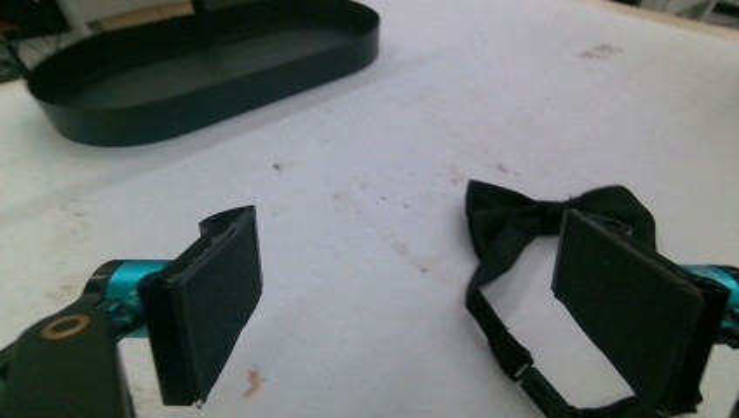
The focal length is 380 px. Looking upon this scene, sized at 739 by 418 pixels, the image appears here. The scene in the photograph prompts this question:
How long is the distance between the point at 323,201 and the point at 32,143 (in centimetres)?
21.7

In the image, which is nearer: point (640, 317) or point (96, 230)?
point (640, 317)

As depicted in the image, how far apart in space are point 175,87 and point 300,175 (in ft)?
0.560

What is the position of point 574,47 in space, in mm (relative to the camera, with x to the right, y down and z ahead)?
(211, -166, 387)

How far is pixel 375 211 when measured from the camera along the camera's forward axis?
0.710 feet

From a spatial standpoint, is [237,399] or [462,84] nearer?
[237,399]

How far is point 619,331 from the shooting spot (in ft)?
0.254

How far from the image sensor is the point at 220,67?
352mm

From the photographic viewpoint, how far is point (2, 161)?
0.815ft

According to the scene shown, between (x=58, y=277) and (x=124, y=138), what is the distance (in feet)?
0.362

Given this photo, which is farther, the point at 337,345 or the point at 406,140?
the point at 406,140

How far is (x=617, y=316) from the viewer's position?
7.8 cm

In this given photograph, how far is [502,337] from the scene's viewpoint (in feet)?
0.502

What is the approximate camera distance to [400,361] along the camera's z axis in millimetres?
154

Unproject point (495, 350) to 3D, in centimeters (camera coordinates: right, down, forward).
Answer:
(5.1, 5.8, 15.3)

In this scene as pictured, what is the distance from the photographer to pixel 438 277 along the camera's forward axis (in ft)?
0.604

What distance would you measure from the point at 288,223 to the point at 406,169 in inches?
3.29

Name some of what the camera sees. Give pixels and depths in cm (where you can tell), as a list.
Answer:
- tray (210, 70): 34.6 cm
- bow tie (539, 216)
